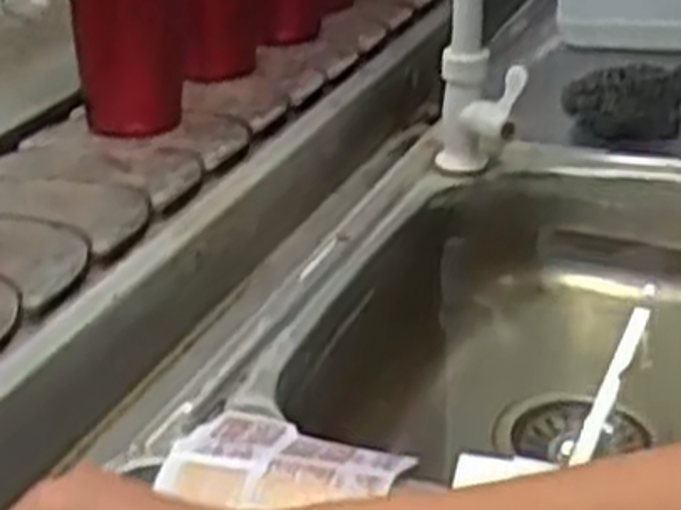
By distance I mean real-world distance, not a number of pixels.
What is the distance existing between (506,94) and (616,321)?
185 millimetres

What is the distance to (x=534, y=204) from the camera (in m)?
0.990

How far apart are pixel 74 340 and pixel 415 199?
0.328 meters

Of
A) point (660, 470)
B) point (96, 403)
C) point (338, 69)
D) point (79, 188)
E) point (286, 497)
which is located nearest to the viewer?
point (660, 470)

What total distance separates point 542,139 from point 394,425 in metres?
0.257

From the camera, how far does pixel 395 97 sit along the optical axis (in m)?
1.111

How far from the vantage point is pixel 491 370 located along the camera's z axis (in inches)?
37.10

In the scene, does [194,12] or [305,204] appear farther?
[194,12]

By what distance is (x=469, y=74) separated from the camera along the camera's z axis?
958mm

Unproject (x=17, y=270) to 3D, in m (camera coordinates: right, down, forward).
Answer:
(-0.206, 0.010, 0.803)

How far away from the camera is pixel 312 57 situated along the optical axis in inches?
47.08

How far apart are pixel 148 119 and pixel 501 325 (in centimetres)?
32.2

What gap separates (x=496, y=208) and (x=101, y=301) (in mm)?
373

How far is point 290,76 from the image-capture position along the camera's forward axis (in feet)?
3.811

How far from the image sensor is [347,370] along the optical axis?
901 mm

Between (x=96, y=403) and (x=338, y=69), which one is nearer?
(x=96, y=403)

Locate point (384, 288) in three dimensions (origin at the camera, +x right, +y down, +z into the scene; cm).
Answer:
(3.0, 2.3, 89.1)

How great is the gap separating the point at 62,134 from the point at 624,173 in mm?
446

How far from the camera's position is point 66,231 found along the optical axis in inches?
33.49

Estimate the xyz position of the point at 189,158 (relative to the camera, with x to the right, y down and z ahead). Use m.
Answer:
(-0.113, -0.073, 0.947)

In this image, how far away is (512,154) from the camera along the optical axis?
38.47 inches

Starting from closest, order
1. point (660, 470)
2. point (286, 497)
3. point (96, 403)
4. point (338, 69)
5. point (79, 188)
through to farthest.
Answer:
point (660, 470)
point (286, 497)
point (96, 403)
point (79, 188)
point (338, 69)

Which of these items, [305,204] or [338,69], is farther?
[338,69]
